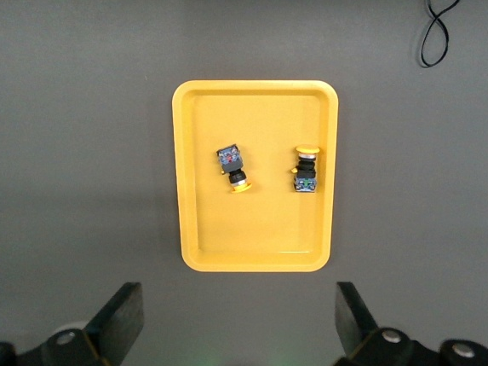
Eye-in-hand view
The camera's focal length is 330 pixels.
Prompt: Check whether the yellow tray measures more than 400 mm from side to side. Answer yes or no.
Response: no

